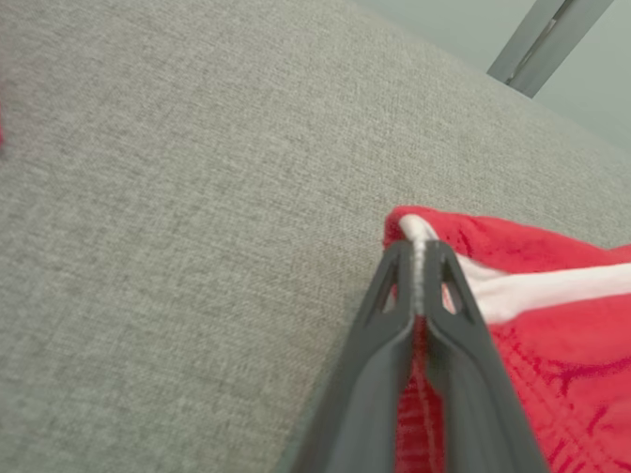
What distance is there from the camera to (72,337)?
0.343 feet

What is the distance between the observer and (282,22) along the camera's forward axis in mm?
215

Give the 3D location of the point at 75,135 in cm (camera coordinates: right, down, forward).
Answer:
(-6.3, -2.7, 13.5)

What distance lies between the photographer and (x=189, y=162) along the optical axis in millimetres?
142

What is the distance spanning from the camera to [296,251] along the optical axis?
135mm

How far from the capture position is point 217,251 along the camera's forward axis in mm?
127

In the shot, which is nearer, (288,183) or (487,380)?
(487,380)

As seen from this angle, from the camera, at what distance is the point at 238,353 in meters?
0.112

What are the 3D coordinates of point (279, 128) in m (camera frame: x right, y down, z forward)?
(-0.012, -0.038, 0.164)

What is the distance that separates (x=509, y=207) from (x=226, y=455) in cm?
14.2

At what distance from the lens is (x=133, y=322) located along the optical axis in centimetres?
11.0

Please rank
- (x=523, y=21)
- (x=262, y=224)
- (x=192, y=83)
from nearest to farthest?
(x=262, y=224) → (x=192, y=83) → (x=523, y=21)

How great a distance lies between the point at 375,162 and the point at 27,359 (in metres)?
0.118

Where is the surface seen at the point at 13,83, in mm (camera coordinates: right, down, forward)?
(-82, -42, 140)

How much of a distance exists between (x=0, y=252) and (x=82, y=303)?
0.067ft

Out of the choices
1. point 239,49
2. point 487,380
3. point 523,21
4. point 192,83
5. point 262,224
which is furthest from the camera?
point 523,21

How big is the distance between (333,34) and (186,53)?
83mm

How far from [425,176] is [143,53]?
10.8 centimetres

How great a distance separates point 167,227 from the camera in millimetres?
127

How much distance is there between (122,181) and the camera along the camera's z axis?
131mm

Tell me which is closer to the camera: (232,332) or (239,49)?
(232,332)

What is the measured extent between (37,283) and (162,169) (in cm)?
4.4
